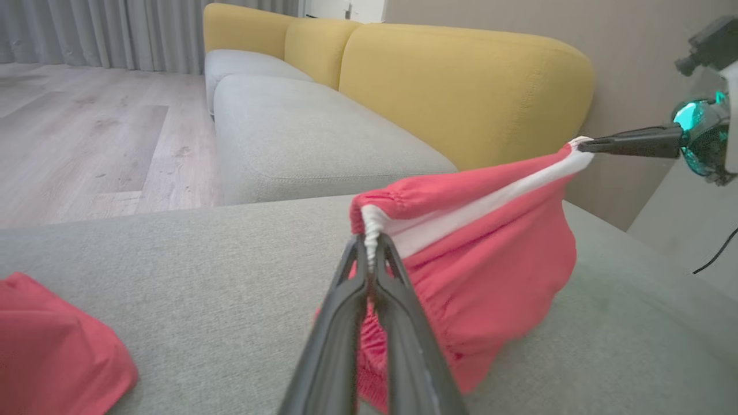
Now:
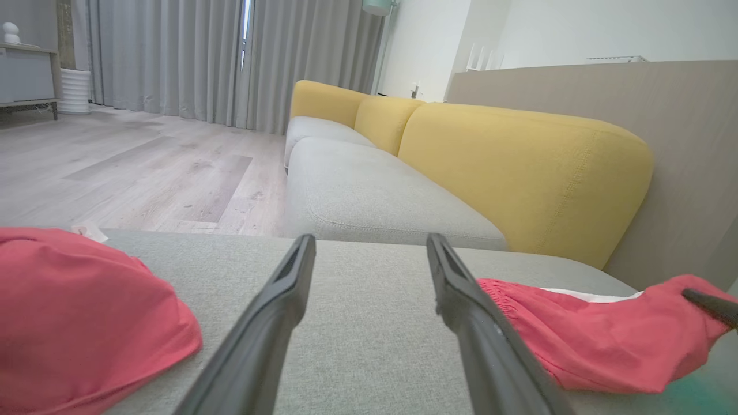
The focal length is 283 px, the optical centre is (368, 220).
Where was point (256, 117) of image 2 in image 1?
[163, 55]
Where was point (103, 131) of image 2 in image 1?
out of view
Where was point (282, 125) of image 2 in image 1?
[198, 62]
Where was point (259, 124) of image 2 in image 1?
[169, 64]
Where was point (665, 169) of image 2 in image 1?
[605, 86]
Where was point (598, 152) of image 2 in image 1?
[547, 72]
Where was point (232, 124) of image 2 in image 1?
[135, 67]
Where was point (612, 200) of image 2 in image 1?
[557, 122]
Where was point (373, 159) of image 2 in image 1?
[312, 96]
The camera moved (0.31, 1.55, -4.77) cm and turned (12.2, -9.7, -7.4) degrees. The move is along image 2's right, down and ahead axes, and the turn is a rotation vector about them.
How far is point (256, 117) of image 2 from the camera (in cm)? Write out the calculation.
Same point in image 1: (163, 55)
Lens distortion: too large to triangulate
Estimated depth ≈ 328.8 cm
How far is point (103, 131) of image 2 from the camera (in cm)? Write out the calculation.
Same point in image 1: out of view, so can't triangulate
Estimated depth ≈ 198.6 cm
